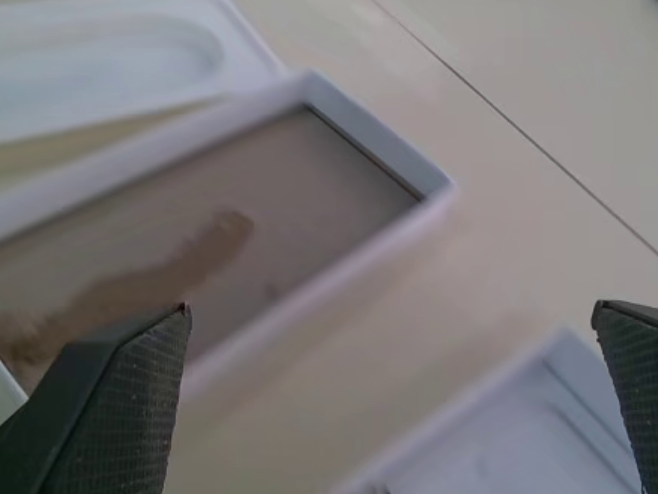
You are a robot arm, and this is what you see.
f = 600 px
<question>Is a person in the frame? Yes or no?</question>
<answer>No</answer>
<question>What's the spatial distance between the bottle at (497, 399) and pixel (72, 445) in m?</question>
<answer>No bottle in this image</answer>
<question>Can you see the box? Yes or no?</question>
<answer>Yes</answer>
